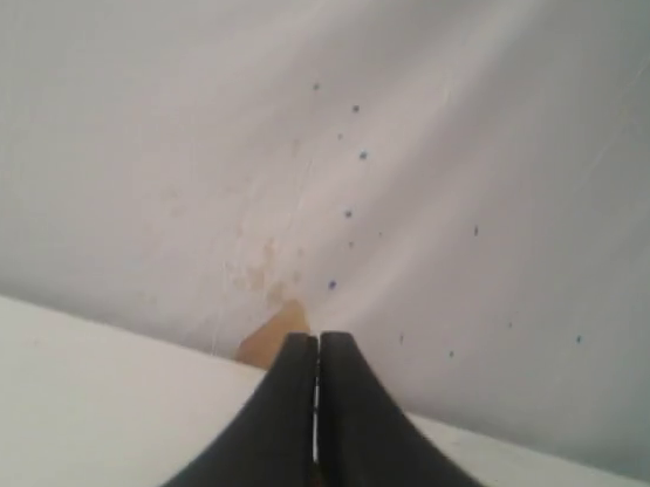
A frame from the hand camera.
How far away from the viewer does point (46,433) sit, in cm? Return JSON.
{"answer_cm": 54.0}

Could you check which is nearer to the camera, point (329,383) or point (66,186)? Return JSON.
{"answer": "point (329,383)"}

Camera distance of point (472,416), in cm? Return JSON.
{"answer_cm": 84.2}

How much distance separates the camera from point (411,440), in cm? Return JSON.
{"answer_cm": 8.0}

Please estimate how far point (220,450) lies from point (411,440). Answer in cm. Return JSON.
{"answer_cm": 2.5}

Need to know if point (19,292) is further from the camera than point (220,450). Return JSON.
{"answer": true}

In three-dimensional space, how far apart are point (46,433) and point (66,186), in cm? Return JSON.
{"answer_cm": 34.4}

